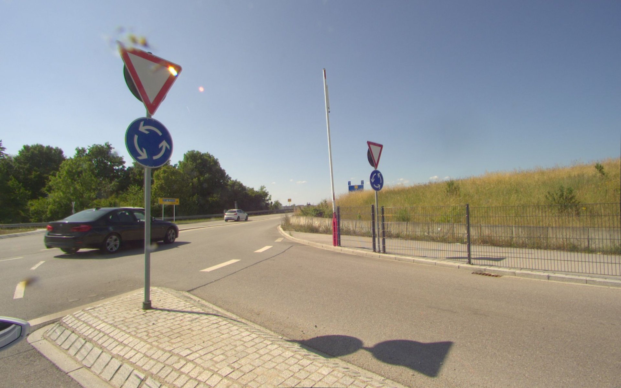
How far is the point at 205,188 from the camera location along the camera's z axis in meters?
63.1

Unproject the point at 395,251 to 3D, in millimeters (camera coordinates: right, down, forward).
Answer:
(2604, 1536, 9822)

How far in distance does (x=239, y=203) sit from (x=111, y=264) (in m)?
56.9

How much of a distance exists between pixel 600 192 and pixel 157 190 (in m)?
49.2

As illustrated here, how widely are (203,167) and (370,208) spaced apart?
51484 mm

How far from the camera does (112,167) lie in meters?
60.9

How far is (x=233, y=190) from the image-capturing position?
65.9 meters

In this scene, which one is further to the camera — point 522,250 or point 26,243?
point 26,243

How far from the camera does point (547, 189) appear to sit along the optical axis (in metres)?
16.2

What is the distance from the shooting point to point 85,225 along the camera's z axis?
916cm

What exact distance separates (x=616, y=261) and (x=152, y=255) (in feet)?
40.9

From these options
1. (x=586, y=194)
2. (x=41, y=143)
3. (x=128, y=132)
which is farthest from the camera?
(x=41, y=143)

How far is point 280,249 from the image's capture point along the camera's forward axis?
10.5 metres

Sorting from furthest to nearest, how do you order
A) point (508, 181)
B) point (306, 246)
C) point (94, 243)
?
point (508, 181) > point (306, 246) > point (94, 243)

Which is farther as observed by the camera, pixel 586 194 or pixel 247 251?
pixel 586 194

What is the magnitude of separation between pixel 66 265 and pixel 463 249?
11.3 m

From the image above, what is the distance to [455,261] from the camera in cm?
785

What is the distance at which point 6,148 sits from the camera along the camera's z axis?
55876mm

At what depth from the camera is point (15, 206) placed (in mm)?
40795

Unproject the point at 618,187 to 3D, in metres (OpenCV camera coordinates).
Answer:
(13.92, -0.54, 14.35)

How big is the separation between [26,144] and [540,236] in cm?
7301

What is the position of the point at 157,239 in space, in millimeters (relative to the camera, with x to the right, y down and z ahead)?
(-5777, 1437, 11958)

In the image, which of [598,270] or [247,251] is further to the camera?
[247,251]
